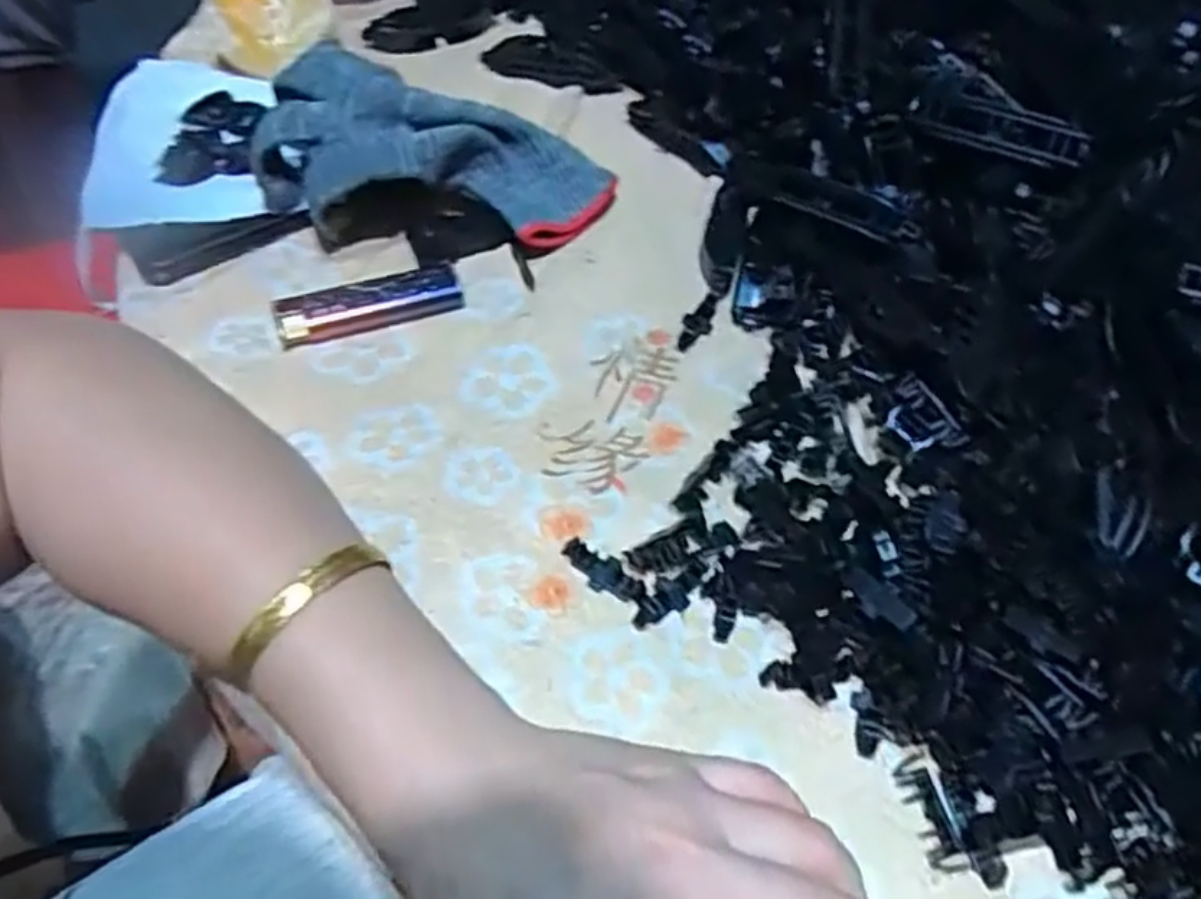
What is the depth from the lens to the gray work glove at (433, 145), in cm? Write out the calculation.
Edge pixels: (272, 80), (606, 212)
True span parallel to the image plane ≈ 16.7 cm
Span in the image = √((606 − 272)² + (212 − 80)²) = 359 px
Focal length ≈ 920 px
Distance from the camera = focal length × true span / span in the image = 920 × 16.7 / 359 = 42.8 cm
